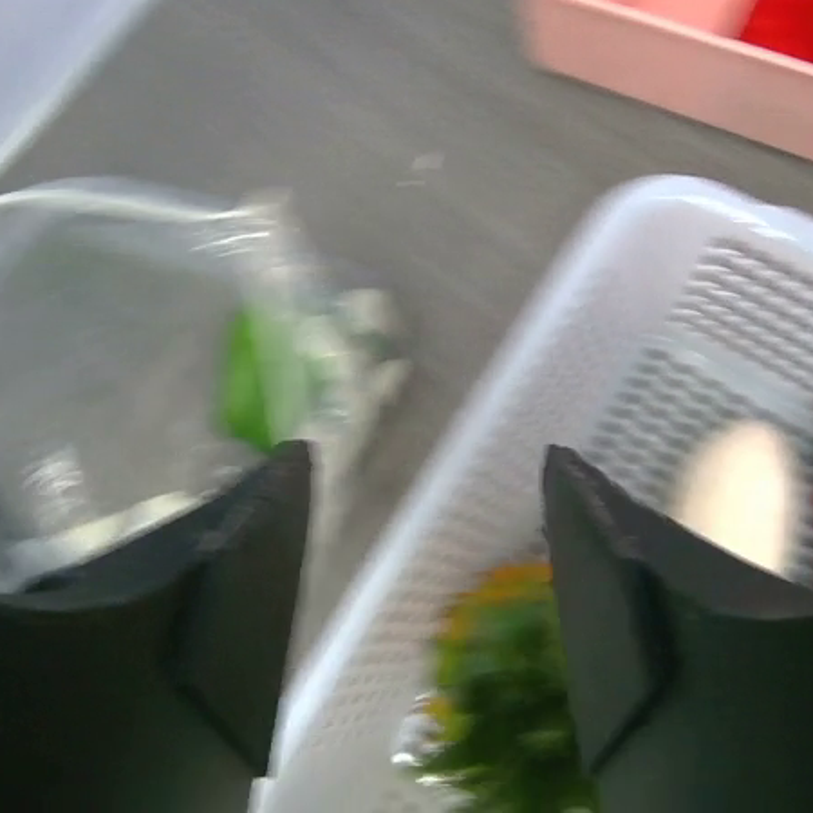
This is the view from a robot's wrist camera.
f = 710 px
1. Looking from the camera, where would a wedge on the pineapple at pixel (510, 671) stop it from drifting sideways into the green fruit at pixel (248, 382), right or left?
left
2. Suppose the photo fades out column by column, beginning on the left. Is the white perforated basket at pixel (618, 217) gone before the middle of the picture?
no
3. Suppose the green fruit at pixel (248, 382) stays put and the pineapple at pixel (510, 671) is blown toward it. Would the pineapple at pixel (510, 671) drift to the right in the photo?
no
